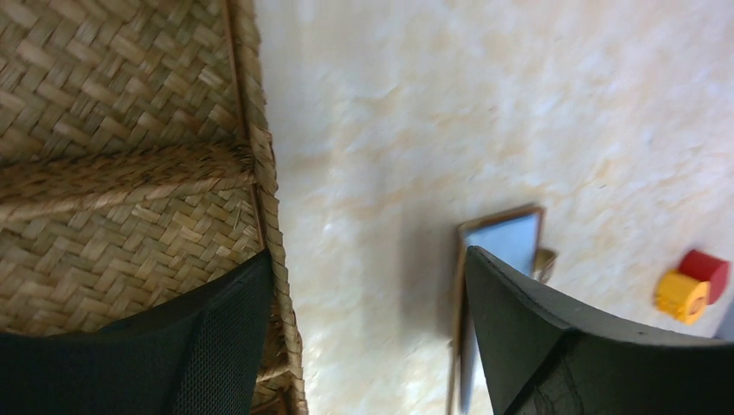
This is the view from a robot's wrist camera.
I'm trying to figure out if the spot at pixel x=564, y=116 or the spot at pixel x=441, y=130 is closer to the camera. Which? The spot at pixel x=441, y=130
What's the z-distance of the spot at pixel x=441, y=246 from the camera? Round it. 10 inches
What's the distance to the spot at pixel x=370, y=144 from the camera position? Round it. 8 inches
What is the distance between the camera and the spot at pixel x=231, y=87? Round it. 6 inches
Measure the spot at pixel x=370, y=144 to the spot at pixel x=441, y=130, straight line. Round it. 2 inches
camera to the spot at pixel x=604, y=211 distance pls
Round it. 13 inches
